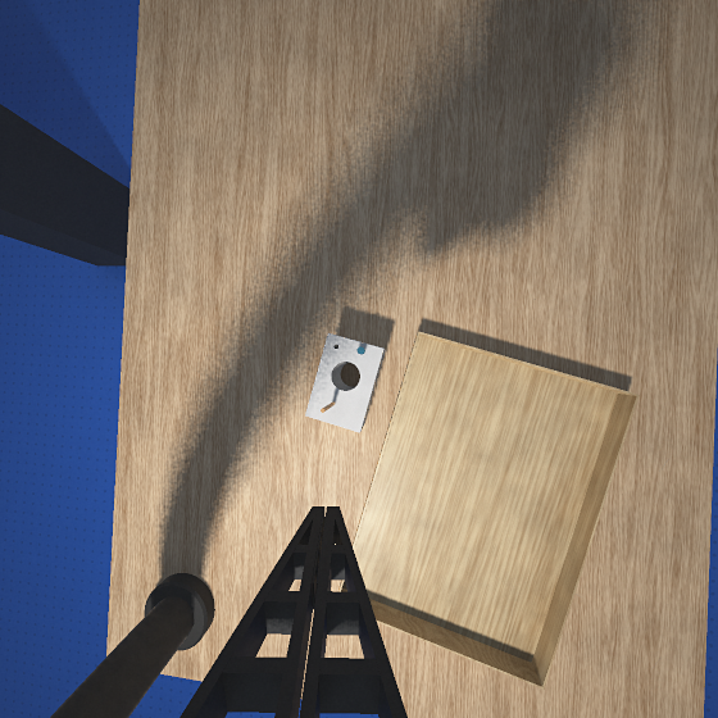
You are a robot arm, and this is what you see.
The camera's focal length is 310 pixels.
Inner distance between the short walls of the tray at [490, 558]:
33.6 centimeters
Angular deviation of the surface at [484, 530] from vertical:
90°
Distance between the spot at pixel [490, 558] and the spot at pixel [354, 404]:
25.6 centimeters
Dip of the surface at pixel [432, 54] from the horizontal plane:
0°
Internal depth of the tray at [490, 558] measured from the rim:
2.8 centimeters
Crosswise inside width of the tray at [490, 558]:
24.1 centimeters
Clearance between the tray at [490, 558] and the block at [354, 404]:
2.9 centimeters
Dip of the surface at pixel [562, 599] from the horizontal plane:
90°
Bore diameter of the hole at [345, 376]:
3.2 centimeters
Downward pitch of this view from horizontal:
83°
